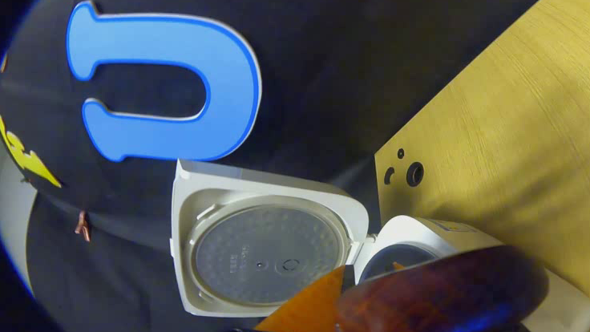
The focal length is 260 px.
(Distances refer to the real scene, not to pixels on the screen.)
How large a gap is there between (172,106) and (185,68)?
0.075 meters

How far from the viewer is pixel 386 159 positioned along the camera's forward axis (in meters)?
0.623

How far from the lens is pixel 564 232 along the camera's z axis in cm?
16.9

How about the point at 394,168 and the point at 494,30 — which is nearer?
the point at 494,30

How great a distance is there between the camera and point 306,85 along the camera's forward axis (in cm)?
34.0

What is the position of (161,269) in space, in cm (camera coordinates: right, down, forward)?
(-40.3, 32.7, 61.4)

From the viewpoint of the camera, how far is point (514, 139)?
273mm

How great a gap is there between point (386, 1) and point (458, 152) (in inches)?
12.49

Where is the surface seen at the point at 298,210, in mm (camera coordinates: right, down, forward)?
(3, 51, 258)

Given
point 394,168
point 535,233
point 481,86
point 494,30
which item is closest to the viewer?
point 535,233

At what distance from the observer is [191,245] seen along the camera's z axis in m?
0.238

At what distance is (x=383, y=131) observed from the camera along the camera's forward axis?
517 millimetres

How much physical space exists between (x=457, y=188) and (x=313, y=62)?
0.329 metres

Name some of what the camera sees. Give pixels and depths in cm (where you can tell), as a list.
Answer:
- table (527, 86): 25.1 cm
- cooker (563, 315)
- spoon (438, 315)

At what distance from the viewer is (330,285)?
0.119 m

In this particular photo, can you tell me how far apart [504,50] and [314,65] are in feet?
1.108

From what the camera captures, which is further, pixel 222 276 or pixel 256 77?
pixel 256 77

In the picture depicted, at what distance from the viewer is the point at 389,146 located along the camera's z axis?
617 mm
